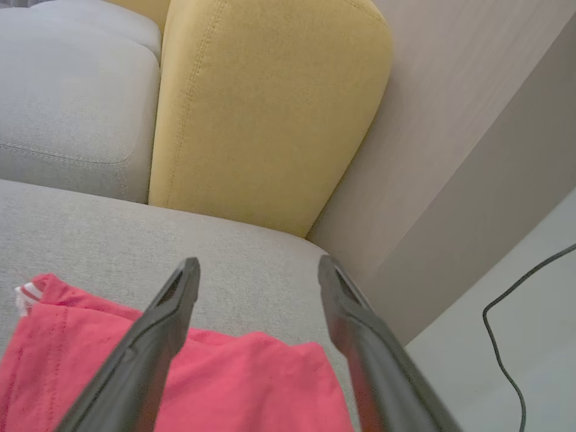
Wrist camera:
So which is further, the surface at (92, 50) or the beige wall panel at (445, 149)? The surface at (92, 50), by depth.
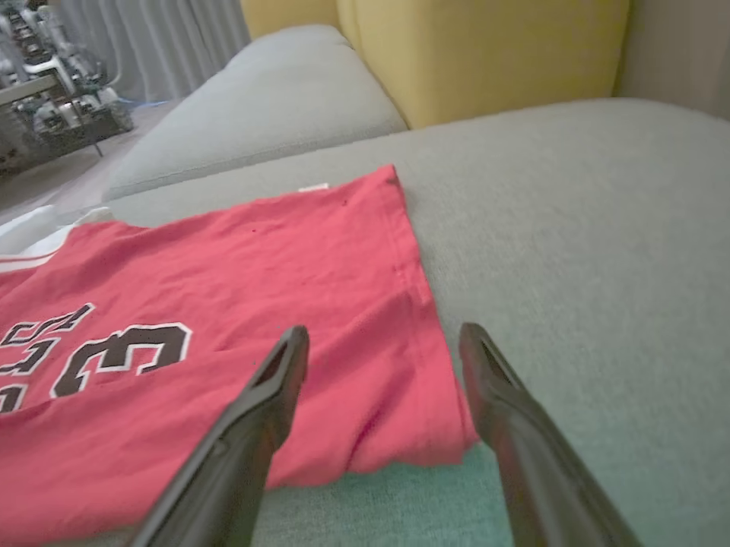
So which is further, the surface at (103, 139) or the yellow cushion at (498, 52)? The surface at (103, 139), by depth.
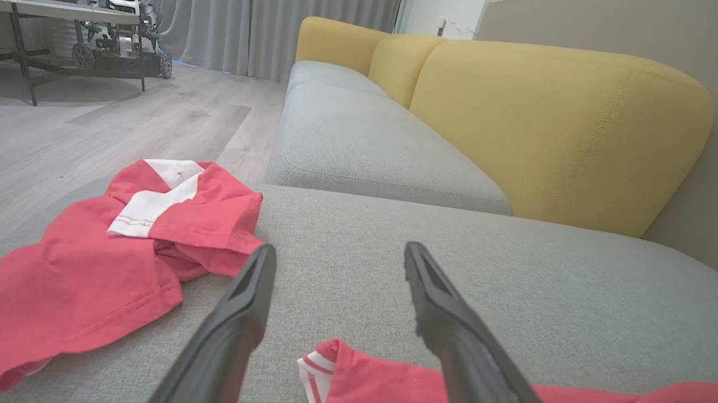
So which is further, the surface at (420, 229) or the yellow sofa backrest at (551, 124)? The yellow sofa backrest at (551, 124), by depth.
